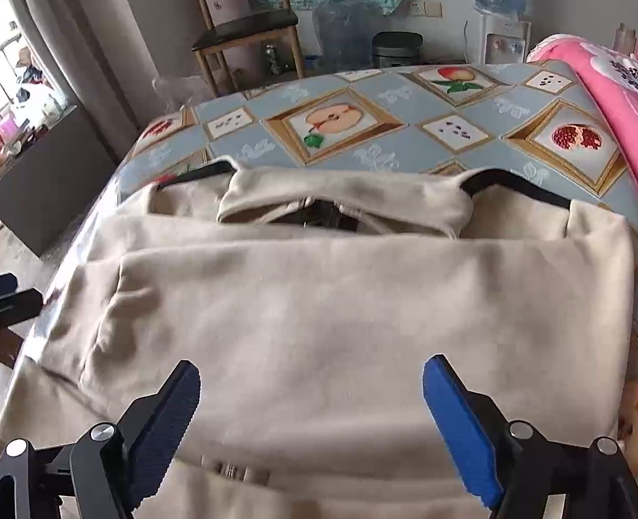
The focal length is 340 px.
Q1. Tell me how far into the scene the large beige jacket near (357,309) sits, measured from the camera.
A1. 212 millimeters

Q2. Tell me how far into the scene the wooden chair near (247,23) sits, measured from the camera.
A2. 1086 millimeters

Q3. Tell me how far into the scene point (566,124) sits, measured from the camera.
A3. 291 millimeters

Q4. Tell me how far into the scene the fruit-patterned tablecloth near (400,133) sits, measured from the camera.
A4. 346 millimeters

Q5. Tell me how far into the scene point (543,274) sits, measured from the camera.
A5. 192 millimeters

